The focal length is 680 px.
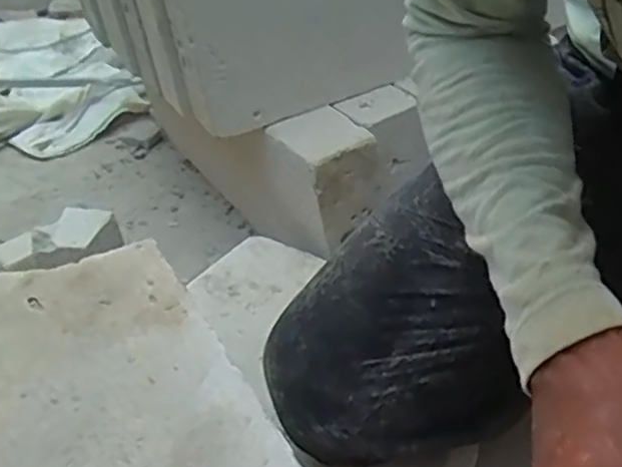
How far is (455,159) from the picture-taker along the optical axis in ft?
1.113

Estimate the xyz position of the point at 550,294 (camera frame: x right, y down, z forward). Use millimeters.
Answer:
(97, 25, 270)

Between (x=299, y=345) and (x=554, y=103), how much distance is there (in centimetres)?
21.1

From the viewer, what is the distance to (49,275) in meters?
0.471

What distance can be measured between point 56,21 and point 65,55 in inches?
11.59

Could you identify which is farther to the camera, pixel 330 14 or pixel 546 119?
pixel 330 14

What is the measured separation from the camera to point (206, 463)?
38.2 centimetres

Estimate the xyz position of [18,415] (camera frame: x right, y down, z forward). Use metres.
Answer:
(-0.160, 0.099, 0.400)

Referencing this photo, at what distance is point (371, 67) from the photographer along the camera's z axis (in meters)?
0.719

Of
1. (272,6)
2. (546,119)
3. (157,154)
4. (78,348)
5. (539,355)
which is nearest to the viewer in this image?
(539,355)

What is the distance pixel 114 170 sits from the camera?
3.641ft

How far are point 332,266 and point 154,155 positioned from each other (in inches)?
28.67

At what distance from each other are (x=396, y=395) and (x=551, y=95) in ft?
0.650

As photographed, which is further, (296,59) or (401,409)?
(296,59)

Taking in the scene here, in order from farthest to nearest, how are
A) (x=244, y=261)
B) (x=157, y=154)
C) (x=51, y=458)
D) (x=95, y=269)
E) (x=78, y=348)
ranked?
1. (x=157, y=154)
2. (x=244, y=261)
3. (x=95, y=269)
4. (x=78, y=348)
5. (x=51, y=458)

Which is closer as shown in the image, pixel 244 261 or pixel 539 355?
pixel 539 355

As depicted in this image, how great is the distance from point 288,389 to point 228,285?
0.858 ft

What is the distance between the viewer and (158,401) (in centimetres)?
40.8

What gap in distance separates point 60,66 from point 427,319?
133.7 cm

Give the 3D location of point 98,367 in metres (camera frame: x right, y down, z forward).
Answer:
(-0.125, 0.078, 0.423)

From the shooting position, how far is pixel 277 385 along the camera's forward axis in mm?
436

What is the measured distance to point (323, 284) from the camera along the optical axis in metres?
0.455

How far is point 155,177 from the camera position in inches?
41.12
